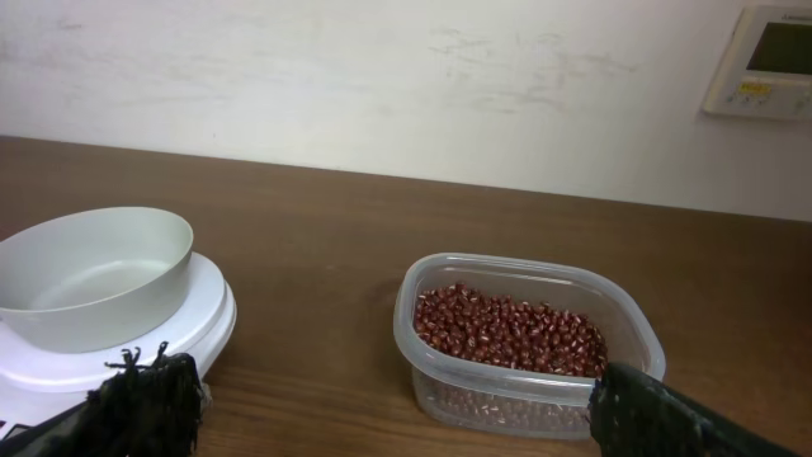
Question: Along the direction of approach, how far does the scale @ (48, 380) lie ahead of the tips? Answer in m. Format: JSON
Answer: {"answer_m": 0.107}

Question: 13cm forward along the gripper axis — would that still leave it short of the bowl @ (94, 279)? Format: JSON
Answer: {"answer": true}

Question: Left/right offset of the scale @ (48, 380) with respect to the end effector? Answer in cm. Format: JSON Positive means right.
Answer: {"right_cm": -20.8}

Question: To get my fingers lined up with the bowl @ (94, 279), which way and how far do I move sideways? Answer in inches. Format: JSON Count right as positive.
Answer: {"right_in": -9.2}

